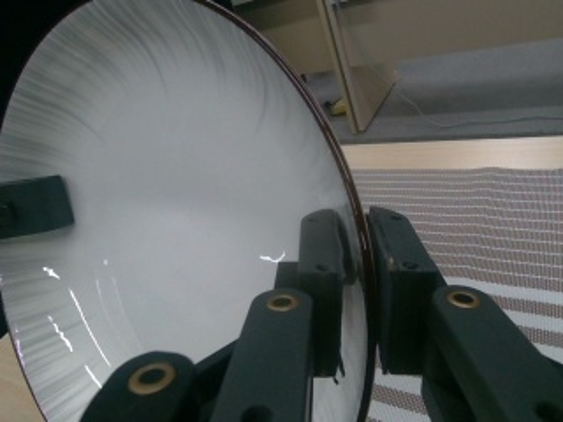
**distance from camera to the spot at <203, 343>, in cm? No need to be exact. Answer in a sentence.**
In this image, the depth of the spot at <203, 343> is roughly 18 centimeters.

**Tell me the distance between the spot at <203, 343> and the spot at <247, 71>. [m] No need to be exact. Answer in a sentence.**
The spot at <203, 343> and the spot at <247, 71> sit about 0.12 meters from each other.

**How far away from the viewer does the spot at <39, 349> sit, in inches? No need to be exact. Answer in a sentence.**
The estimated depth of the spot at <39, 349> from the camera is 7 inches.

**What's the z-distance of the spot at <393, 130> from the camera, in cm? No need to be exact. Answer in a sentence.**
The range from the camera to the spot at <393, 130> is 176 centimeters.

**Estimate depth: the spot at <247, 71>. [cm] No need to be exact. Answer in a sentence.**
From the viewpoint of this photo, the spot at <247, 71> is 11 centimeters away.

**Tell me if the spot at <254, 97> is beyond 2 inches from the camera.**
Yes

